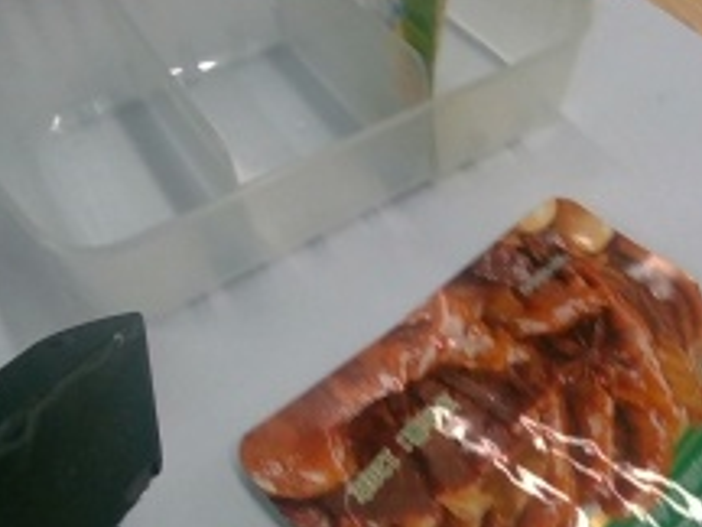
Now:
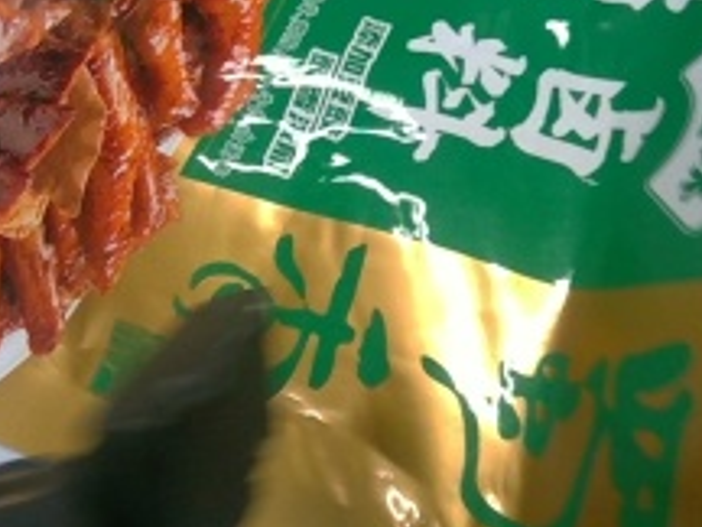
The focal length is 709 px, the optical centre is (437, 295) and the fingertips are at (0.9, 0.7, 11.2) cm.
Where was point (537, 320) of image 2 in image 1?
out of view
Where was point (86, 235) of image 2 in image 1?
out of view
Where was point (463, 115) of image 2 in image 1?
out of view
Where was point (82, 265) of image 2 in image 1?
out of view
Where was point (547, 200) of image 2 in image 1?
out of view
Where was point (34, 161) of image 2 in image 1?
[487, 466]
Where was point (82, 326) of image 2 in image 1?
out of view
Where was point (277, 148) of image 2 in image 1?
out of view
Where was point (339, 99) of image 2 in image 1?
out of view
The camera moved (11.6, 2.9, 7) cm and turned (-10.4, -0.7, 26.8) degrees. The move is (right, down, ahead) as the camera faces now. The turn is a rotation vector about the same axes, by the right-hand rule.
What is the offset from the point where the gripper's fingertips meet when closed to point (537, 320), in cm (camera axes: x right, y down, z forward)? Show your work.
In image 1: out of view, so can't triangulate
Depth by eye ≈ 11.2 cm
Right of the camera = (x - centre x) × depth / focal length = (537 - 437) × 11.2 / 709 = 1.6 cm
Down from the camera = (y - centre y) × depth / focal length = (320 - 295) × 11.2 / 709 = 0.4 cm
Offset = (right, down, depth) - fingertips = (1.6, 0.4, 11.2) - (0.9, 0.7, 11.2) = (0.7, -0.3, 0.0) cm
Between the fingers? yes
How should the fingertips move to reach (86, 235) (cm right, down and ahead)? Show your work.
In image 1: out of view, so can't triangulate
Depth by eye ≈ 14.1 cm
Right of the camera = (x - centre x) × depth / focal length = (86 - 437) × 14.1 / 709 = -7.0 cm
Down from the camera = (y - centre y) × depth / focal length = (235 - 295) × 14.1 / 709 = -1.2 cm
Offset = (right, down, depth) - fingertips = (-7.0, -1.2, 14.1) - (0.9, 0.7, 11.2) = (-7.9, -1.9, 2.9) cm
Between the fingers? no
